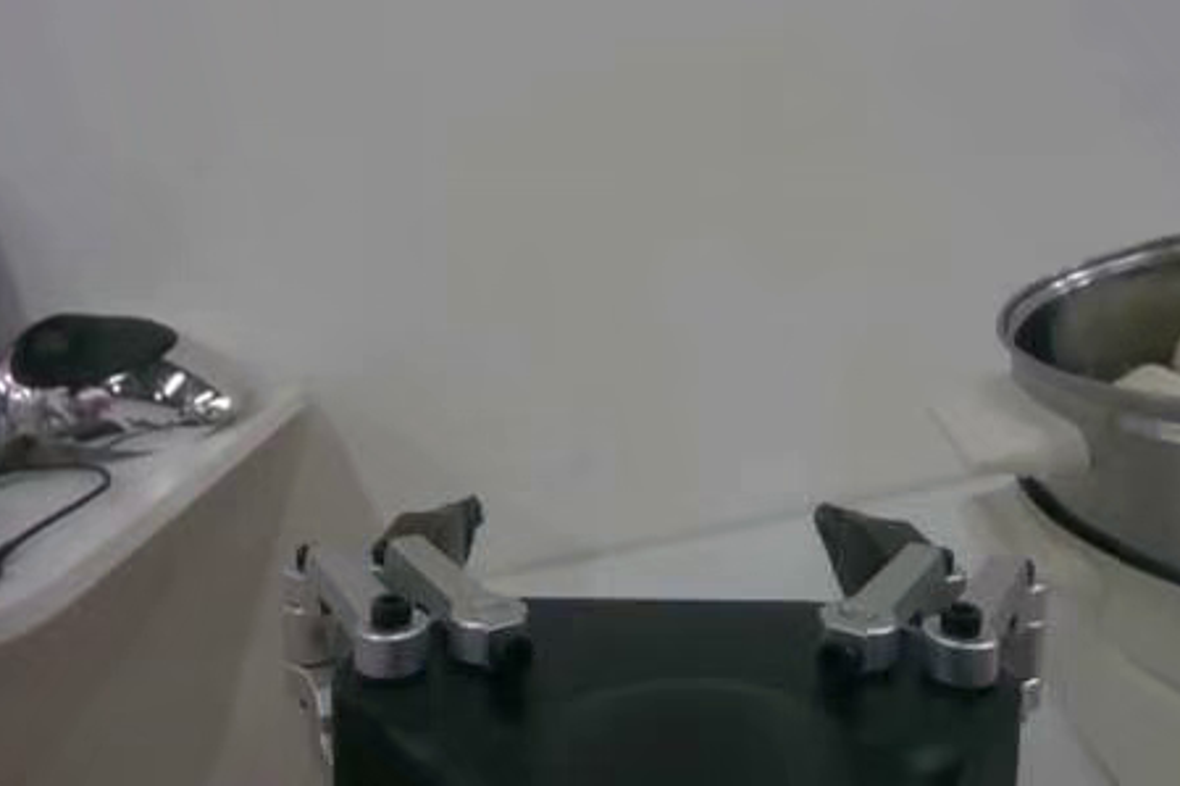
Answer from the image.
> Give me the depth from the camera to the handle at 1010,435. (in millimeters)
356
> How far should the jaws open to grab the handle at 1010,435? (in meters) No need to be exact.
0.06
